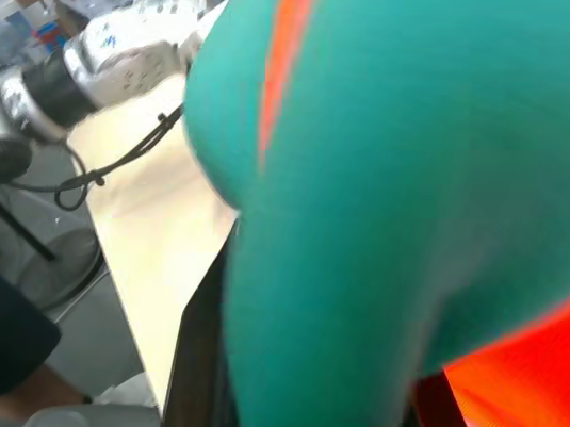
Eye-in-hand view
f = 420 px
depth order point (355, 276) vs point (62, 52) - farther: point (62, 52)
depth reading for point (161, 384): 27.7 centimetres
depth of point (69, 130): 35.5 centimetres
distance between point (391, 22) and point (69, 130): 36.7 centimetres
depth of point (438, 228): 5.6 centimetres
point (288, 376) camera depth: 5.7 centimetres
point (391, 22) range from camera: 5.3 centimetres
